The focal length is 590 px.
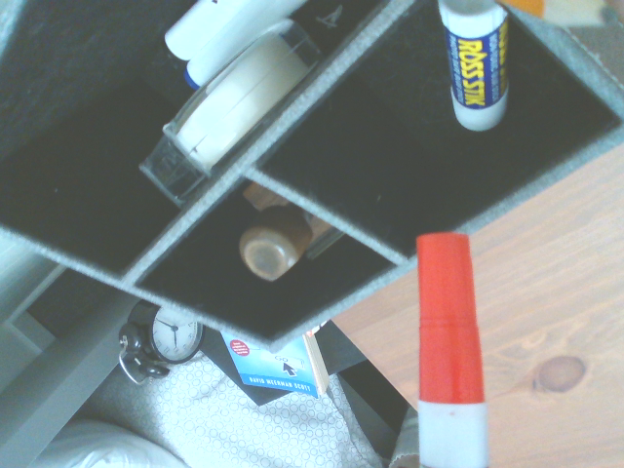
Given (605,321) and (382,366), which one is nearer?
(605,321)

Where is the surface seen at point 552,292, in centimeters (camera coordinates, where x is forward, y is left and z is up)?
(28.6, -11.5, -3.0)

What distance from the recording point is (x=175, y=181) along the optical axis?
0.791 ft

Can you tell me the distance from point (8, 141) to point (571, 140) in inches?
7.69

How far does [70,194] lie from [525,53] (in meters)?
0.185

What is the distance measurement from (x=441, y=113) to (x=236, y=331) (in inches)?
4.99

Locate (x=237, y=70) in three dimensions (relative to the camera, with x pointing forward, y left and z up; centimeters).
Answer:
(20.9, 2.7, 5.6)

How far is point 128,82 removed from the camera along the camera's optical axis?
28.4cm

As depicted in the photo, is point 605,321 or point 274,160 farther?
point 605,321

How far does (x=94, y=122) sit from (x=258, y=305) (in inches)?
4.29

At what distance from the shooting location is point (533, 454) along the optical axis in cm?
35.1

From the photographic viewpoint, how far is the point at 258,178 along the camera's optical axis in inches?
7.33

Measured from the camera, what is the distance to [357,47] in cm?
15.0

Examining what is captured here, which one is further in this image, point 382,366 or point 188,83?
point 382,366

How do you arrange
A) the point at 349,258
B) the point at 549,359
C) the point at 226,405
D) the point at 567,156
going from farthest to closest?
the point at 226,405, the point at 549,359, the point at 349,258, the point at 567,156

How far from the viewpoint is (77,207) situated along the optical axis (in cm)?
23.7

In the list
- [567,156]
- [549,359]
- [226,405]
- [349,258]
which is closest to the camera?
[567,156]

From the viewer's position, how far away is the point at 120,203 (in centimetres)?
25.0

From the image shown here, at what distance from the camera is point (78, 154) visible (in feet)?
0.819

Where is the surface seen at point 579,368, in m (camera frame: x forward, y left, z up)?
(0.305, -0.136, -0.071)

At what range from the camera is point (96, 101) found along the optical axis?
10.50 inches

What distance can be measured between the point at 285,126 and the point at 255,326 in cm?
11.2

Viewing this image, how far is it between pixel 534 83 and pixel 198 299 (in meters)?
0.159
